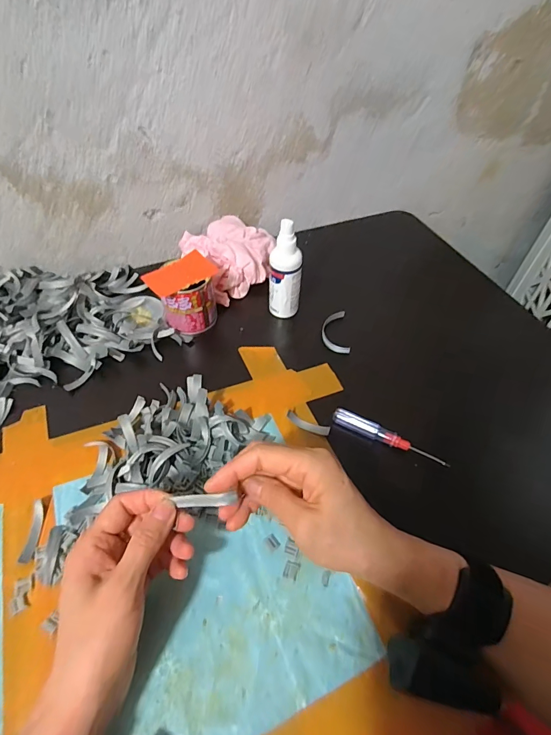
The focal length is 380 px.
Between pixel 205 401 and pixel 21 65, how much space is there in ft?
1.23

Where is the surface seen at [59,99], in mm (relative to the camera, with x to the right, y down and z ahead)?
(-229, -283, 404)

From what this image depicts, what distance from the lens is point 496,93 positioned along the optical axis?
0.60 m

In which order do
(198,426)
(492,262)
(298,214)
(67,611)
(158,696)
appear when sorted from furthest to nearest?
(492,262) → (298,214) → (198,426) → (158,696) → (67,611)

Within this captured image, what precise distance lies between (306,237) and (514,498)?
0.51 m

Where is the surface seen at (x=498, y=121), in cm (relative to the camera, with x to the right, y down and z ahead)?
(37.5, -41.3, 64.2)

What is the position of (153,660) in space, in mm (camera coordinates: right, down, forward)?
(-90, 216, 281)

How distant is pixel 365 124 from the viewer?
0.56 metres

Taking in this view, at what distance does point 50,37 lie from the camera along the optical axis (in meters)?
0.37

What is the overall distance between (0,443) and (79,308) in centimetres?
17.7

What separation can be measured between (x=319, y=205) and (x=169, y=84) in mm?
278

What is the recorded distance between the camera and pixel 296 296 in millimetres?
493

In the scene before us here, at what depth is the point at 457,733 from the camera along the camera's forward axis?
0.25 meters

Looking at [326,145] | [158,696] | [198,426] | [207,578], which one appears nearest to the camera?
[158,696]

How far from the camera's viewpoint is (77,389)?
1.435ft

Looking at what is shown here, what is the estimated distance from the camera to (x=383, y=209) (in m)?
0.68

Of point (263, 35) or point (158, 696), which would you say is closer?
point (158, 696)

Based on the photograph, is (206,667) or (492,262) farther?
(492,262)

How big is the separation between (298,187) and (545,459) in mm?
529

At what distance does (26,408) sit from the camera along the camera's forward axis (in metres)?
0.42

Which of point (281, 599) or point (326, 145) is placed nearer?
point (281, 599)

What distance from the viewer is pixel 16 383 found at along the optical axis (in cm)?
42.9

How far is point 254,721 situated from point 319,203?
0.63 m
